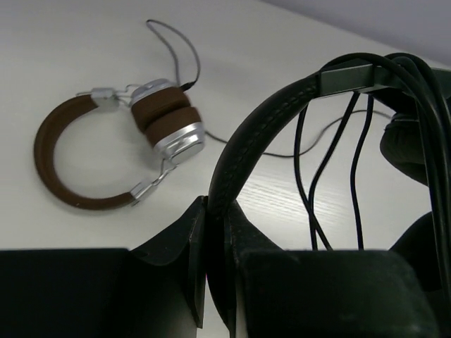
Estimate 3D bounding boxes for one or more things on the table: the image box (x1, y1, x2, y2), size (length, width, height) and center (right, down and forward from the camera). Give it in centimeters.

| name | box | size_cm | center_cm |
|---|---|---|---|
| brown headphones | [34, 79, 204, 210] | [18.7, 15.0, 7.2] | [-13.2, -3.5, 33.6] |

